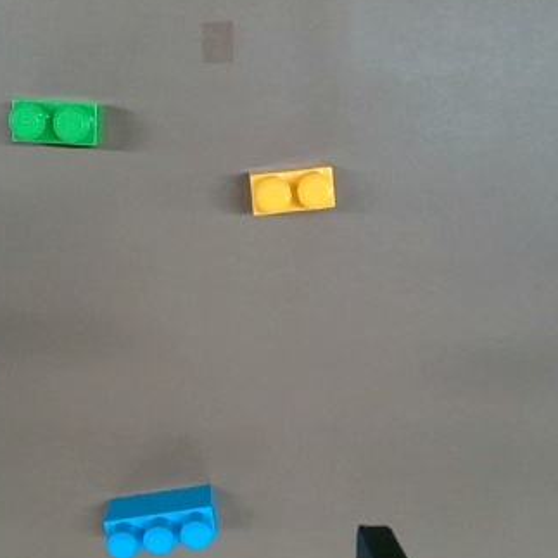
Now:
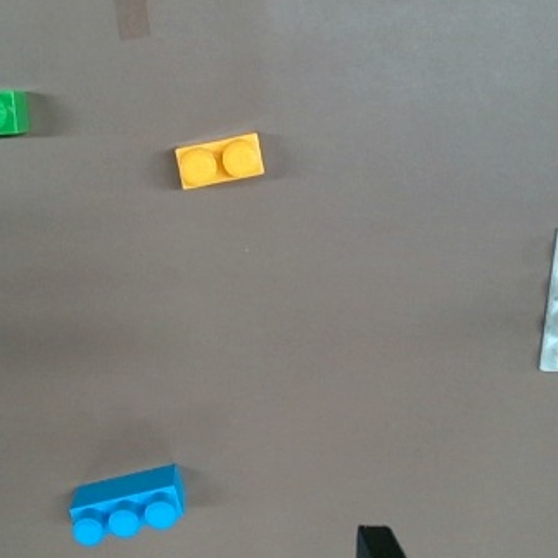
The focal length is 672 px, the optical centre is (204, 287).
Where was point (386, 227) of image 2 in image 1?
[444, 268]
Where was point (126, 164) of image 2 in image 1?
[196, 185]
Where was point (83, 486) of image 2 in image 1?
[117, 499]
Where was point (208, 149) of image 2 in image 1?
[283, 178]
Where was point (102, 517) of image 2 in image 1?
[137, 532]
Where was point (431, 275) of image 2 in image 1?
[482, 319]
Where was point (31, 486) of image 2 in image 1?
[66, 495]
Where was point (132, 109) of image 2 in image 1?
[207, 131]
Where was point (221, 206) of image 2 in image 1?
[285, 234]
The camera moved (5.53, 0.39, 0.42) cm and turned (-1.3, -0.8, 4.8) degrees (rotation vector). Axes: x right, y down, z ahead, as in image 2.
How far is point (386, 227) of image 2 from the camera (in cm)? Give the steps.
Match in image 1: (444, 268)
Lens distortion: small
Corrected for the turn = (444, 268) rotated by (1.3, 0.8, -4.8) degrees = (452, 232)
Shift in x = 452 - 386 = 66 px
Pixels from centre = 452 - 204 = 248 px
Depth = (focal length * move right - pixels from centre * move ahead) / shift = (672 * 5.53 - 248 * 0.42) / 66 = (3716.16 - 104.16) / 66 = 3612 / 66 = 54.7 cm
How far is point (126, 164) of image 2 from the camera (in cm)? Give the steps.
Match in image 1: (196, 185)
Lens distortion: small
Corrected for the turn = (196, 185) rotated by (1.3, 0.8, -4.8) degrees = (196, 170)
Shift in x = 196 - 126 = 70 px
Pixels from centre = 196 - 204 = -8 px
Depth = (focal length * move right - pixels from centre * move ahead) / shift = (672 * 5.53 - (-8) * 0.42) / 70 = (3716.16 - (-3.36)) / 70 = 3719.52 / 70 = 53.1 cm
